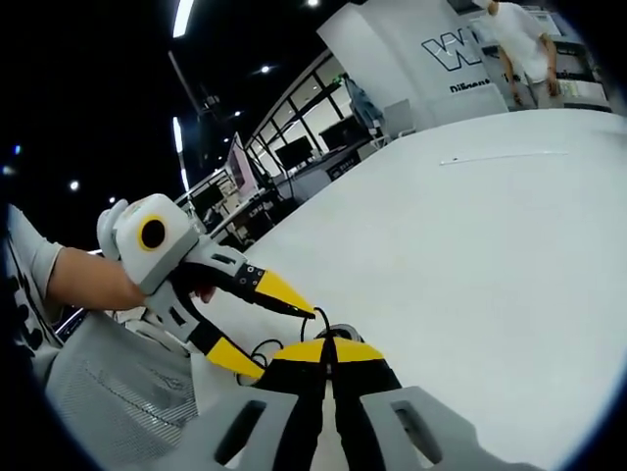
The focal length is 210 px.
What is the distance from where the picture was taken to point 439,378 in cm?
9.0

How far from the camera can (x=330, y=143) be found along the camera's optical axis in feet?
9.733

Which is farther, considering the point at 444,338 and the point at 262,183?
the point at 262,183

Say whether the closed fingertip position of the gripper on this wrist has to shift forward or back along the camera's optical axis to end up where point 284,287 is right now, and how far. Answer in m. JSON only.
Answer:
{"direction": "forward", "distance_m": 0.027}

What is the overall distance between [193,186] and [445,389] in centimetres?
508.4

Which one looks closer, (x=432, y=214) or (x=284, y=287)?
(x=284, y=287)

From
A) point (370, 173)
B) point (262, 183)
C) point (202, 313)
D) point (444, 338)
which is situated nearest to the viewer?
point (444, 338)

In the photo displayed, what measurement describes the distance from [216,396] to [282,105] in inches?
181.18

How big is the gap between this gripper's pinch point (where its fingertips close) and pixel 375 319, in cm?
5.5

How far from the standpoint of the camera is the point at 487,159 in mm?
271

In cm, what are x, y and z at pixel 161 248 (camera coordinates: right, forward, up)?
(-13.0, 13.1, -0.6)

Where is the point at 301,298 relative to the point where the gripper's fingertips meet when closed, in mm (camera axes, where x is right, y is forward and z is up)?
(-19, 24, 20)

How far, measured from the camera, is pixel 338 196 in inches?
21.81

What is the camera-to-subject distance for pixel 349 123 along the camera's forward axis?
8.230 ft

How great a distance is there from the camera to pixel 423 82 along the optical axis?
1.514 metres

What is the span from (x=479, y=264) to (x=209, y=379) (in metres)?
0.317

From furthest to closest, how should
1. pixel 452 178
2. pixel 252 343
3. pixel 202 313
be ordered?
pixel 202 313, pixel 452 178, pixel 252 343

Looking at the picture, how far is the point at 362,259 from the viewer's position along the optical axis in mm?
248

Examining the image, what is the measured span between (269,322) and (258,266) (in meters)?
0.216

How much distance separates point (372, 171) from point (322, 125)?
3.403 metres

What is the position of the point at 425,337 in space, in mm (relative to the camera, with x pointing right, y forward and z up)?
(72, 121, -66)

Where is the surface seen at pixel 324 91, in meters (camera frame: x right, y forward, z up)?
(0.050, 2.906, 2.578)

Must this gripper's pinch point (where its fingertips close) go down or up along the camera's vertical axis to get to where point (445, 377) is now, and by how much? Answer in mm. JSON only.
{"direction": "down", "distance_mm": 19}

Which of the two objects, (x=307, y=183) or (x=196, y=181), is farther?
(x=196, y=181)

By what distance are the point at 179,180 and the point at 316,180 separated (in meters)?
3.473

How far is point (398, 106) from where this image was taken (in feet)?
6.019

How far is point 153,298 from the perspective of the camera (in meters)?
0.131
